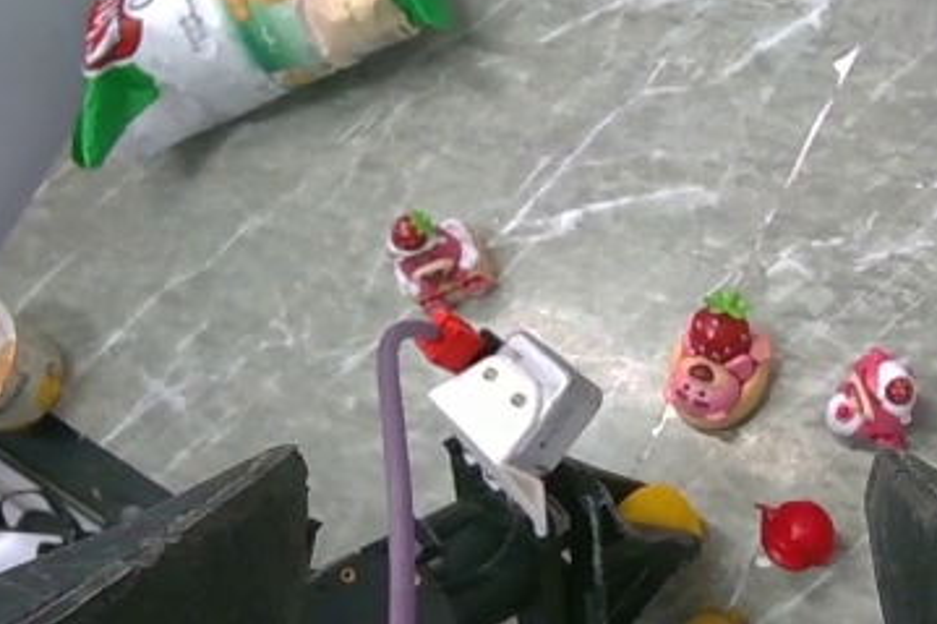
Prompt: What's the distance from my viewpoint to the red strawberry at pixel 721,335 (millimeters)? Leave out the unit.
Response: 526

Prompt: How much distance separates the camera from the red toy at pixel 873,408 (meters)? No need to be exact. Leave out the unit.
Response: 0.50

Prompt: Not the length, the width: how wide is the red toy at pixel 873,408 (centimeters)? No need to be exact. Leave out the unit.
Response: 4

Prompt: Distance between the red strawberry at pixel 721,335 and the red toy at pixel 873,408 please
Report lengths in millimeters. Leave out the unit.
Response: 84

